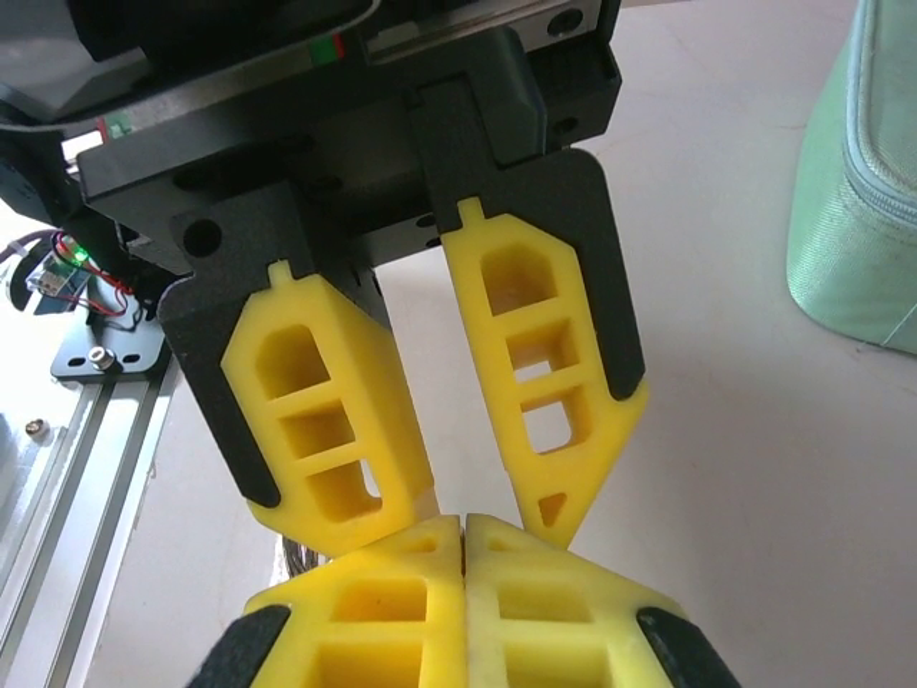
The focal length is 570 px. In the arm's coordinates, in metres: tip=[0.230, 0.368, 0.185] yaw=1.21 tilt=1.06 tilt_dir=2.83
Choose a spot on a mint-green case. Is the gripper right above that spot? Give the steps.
Mint-green case: pixel (851, 257)
Where the gripper would land: (494, 648)
Error right in the picture ≈ 0.173 m
Error up in the picture ≈ 0.157 m
Picture right, in the arm's axes = (cos(yaw), sin(yaw)) = (cos(1.21), sin(1.21)) = (0.353, 0.936)
Picture up, in the arm's axes = (-sin(yaw), cos(yaw)) = (-0.936, 0.353)
Move = error right × picture right + error up × picture up = 0.173 × (0.353, 0.936) + 0.157 × (-0.936, 0.353) = (-0.086, 0.217) m
Target = tip + move = (0.230, 0.368) + (-0.086, 0.217) = (0.144, 0.585) m
Length of the move = √((-0.086)² + 0.217²) = 0.233 m
Lined up (within 0.02 m)? 0.233 ≥ 0.02, so no
